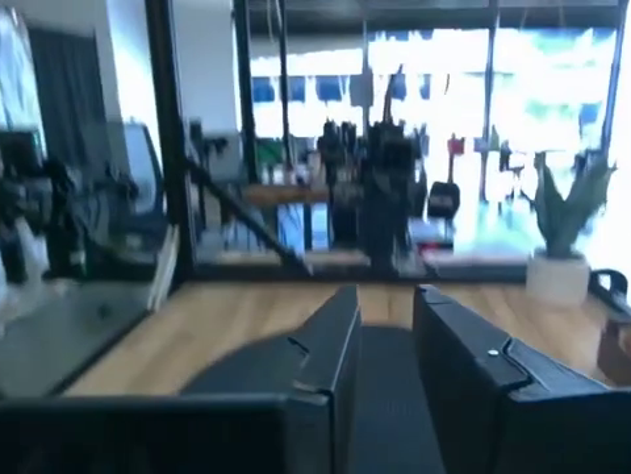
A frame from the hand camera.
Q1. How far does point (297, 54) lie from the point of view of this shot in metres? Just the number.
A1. 3.796

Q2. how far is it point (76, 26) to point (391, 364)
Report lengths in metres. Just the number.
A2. 3.543

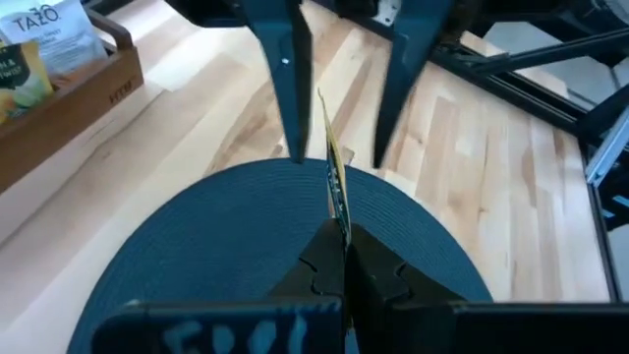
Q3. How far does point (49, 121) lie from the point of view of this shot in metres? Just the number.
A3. 0.274

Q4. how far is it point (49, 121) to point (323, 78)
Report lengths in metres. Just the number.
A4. 0.316

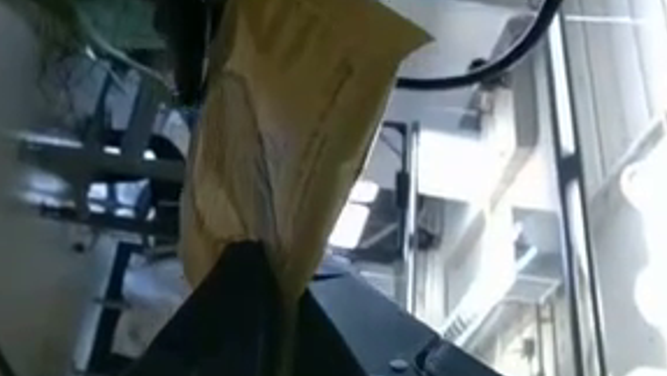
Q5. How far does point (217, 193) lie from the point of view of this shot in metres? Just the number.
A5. 0.117

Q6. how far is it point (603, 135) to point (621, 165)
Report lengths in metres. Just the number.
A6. 0.263

